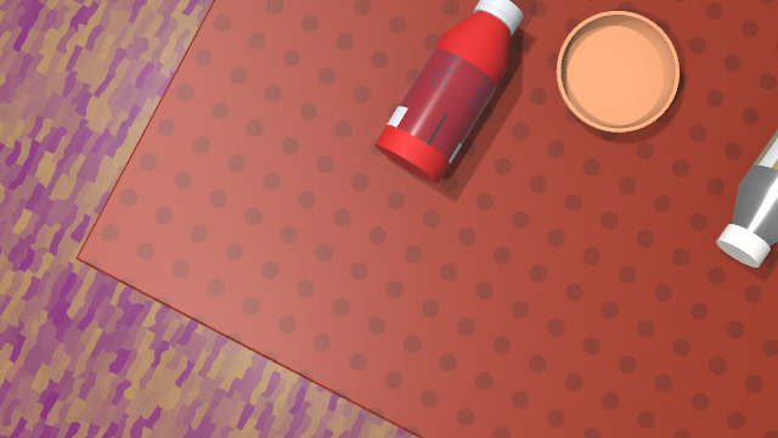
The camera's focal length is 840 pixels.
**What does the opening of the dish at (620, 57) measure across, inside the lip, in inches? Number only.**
3

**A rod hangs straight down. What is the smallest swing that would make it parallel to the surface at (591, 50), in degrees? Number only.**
90

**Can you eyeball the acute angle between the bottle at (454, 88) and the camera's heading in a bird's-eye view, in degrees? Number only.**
31

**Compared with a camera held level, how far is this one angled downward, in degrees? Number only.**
87

